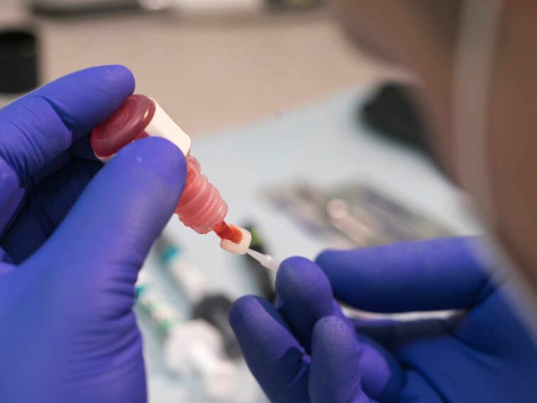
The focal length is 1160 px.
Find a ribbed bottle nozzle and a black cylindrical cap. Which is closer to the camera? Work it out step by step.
Ribbed bottle nozzle: pixel (200, 201), depth ~ 36.7 cm
Black cylindrical cap: pixel (11, 60), depth ~ 53.4 cm
Comparison: 36.7 < 53.4
Closer: ribbed bottle nozzle
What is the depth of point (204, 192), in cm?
36.8
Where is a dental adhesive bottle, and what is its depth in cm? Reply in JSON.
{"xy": [196, 184], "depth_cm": 36.7}
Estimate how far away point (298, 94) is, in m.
0.68
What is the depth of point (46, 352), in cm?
32.5
